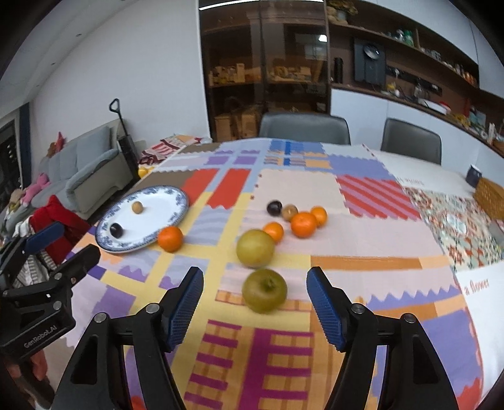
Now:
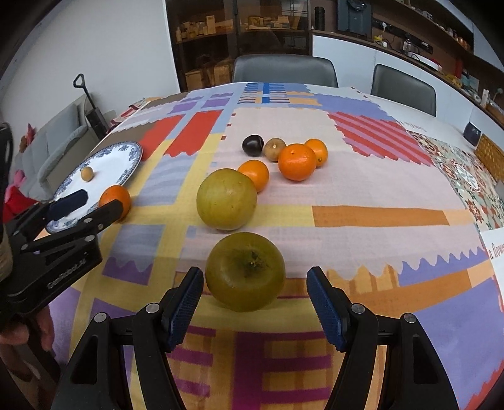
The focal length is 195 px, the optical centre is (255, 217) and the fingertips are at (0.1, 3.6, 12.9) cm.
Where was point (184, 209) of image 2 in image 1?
[224, 251]
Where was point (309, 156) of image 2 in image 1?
[312, 221]
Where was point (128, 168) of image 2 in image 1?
[177, 211]
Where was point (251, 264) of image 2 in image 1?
[268, 285]
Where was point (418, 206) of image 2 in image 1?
[395, 255]
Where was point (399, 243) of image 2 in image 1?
[371, 282]
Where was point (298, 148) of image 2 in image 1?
[305, 216]
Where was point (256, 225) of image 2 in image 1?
[273, 266]
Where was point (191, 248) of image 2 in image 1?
[230, 277]
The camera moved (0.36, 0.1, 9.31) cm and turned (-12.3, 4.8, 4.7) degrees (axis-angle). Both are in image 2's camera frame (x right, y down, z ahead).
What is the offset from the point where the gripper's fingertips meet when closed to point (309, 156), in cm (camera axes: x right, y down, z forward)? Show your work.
Same point in image 1: (312, 221)
Lens distortion: too large to triangulate
Estimated depth ≈ 17.8 cm
Right of the camera ≈ 5.3 cm
Down from the camera ≈ -5.9 cm
From the fingertips = (right, down, depth) - fingertips = (5.3, -5.9, 17.8) - (0.1, 3.6, 12.9) = (5.2, -9.5, 4.9) cm
Would the fingertips close on that exact spot? no
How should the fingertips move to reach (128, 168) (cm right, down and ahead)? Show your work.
Same point in image 1: (177, 211)
Lens distortion: too large to triangulate
Estimated depth ≈ 22.8 cm
Right of the camera ≈ -18.0 cm
Down from the camera ≈ -7.0 cm
From the fingertips = (right, down, depth) - fingertips = (-18.0, -7.0, 22.8) - (0.1, 3.6, 12.9) = (-18.1, -10.6, 9.9) cm
Would the fingertips close on that exact spot? no
